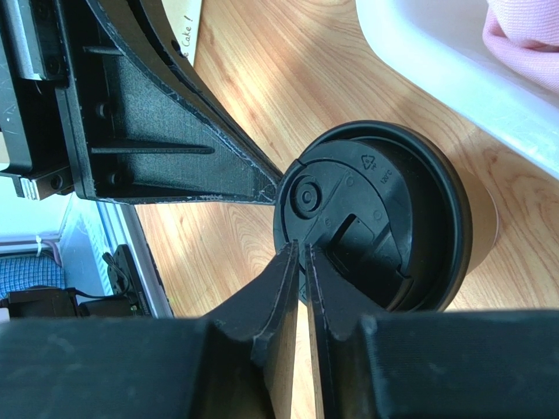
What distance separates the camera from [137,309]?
1.631 ft

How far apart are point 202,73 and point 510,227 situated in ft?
1.097

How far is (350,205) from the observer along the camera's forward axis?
0.454 ft

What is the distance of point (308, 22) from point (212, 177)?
19.0 cm

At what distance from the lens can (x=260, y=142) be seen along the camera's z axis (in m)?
0.337

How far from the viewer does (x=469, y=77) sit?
0.106 m

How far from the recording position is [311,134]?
292 millimetres

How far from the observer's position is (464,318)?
0.108 ft

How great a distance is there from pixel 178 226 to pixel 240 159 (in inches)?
11.97

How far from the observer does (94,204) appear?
24.87 inches

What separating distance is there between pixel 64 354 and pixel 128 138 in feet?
0.484

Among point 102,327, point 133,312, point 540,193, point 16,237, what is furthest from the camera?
point 16,237

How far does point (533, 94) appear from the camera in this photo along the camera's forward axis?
9.6 centimetres

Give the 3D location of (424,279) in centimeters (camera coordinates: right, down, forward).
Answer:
(4.8, 2.3, 12.1)

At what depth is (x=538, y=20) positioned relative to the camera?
0.317 ft

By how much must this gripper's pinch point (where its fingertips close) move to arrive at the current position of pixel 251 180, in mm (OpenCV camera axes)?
(-22, -29, 17)

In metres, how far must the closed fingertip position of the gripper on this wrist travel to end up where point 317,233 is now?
0.009

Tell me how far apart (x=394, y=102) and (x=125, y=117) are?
16.2 centimetres

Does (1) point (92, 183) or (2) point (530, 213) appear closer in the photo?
(1) point (92, 183)

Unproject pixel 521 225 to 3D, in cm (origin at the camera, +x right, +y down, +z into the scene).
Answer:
(12.6, 0.8, 18.6)

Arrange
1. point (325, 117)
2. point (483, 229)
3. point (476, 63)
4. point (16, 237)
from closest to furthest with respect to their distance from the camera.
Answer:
point (476, 63)
point (483, 229)
point (325, 117)
point (16, 237)

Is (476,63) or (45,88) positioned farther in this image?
(45,88)

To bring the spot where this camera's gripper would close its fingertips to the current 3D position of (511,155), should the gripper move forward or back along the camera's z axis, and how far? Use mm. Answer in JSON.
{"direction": "forward", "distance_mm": 40}

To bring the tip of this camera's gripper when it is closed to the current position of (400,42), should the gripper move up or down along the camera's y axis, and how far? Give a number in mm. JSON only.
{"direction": "up", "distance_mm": 72}

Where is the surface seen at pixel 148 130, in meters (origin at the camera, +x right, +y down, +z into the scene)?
(-0.056, -0.034, 0.164)

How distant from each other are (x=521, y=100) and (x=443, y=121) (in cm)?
12.6

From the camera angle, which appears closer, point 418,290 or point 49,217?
point 418,290
